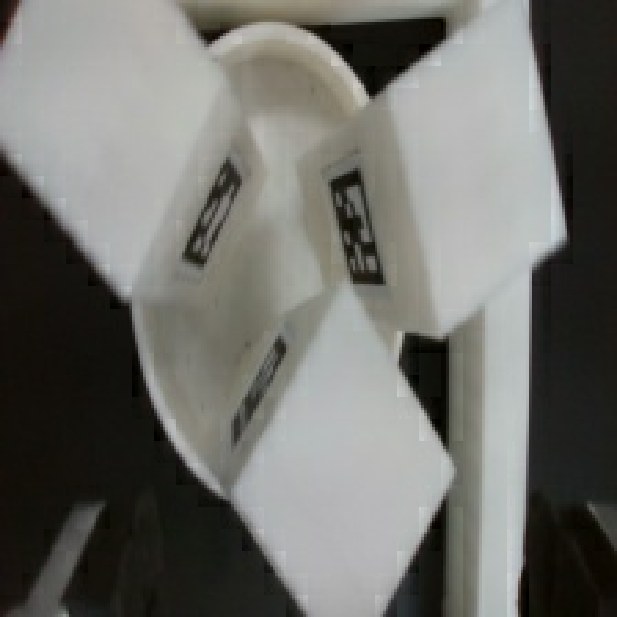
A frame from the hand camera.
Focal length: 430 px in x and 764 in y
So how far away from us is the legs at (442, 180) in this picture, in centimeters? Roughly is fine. about 10 centimeters
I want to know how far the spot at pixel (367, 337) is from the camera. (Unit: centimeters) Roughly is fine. about 9 centimeters
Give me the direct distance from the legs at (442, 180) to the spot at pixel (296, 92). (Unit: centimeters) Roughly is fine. about 9 centimeters
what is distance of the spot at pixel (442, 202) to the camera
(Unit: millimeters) about 102 millimeters
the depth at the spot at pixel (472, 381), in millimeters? about 179 millimeters
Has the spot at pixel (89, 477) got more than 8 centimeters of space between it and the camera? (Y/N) Y
